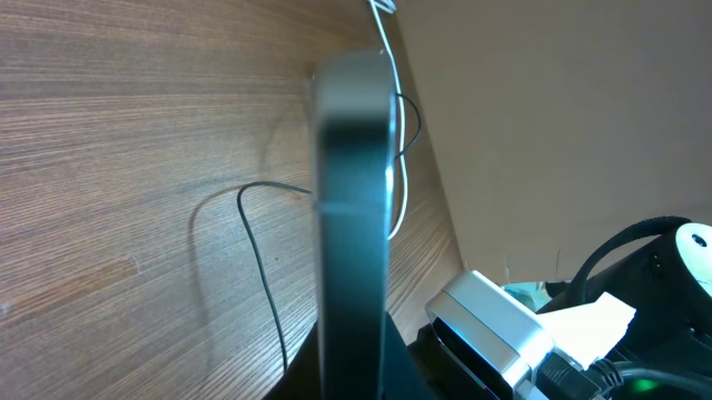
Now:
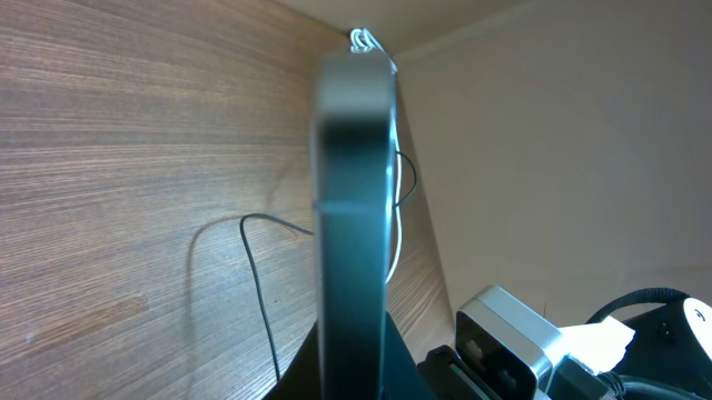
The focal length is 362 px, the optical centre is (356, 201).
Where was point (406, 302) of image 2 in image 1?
[415, 255]
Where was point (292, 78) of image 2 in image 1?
[277, 18]
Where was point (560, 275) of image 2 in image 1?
[574, 219]
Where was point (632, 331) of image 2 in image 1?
moved
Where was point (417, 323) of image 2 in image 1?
[427, 276]
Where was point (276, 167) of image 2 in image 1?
[267, 117]
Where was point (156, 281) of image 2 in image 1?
[142, 243]
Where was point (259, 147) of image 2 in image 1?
[246, 96]
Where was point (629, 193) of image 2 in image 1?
[651, 128]
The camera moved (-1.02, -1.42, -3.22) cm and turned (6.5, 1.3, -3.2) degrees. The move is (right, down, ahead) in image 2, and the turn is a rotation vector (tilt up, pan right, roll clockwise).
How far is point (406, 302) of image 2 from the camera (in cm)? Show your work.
In image 1: (415, 255)
Lens distortion: small
Corrected for the turn = (415, 255) rotated by (-6.5, -1.3, 3.2) degrees = (404, 301)
Shift in x = 404 − 406 = -2 px, too small to triangulate
Depth ≈ 76.5 cm
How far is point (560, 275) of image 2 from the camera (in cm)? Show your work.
In image 1: (574, 219)
Lens distortion: small
Corrected for the turn = (574, 219) rotated by (-6.5, -1.3, 3.2) degrees = (563, 272)
Shift in x = 563 − 560 = 3 px, too small to triangulate
Depth ≈ 82.6 cm
